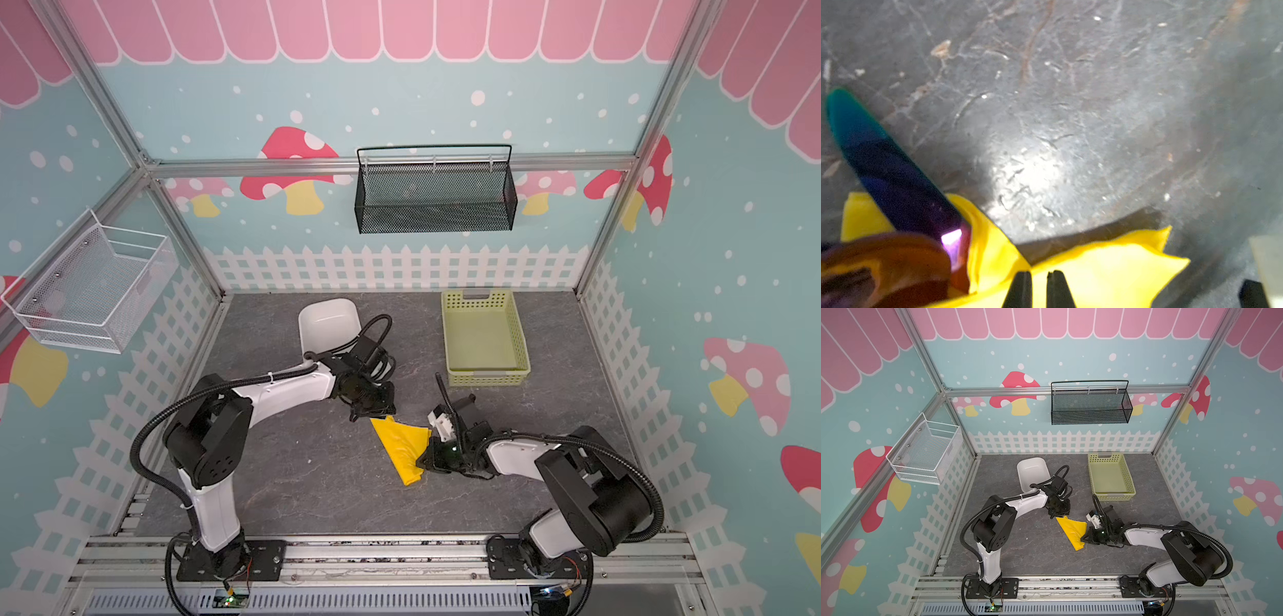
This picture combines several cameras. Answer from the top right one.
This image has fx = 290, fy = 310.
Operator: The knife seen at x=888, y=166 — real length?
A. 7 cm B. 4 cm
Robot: A.
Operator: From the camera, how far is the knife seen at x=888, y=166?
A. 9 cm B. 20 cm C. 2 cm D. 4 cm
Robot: A.
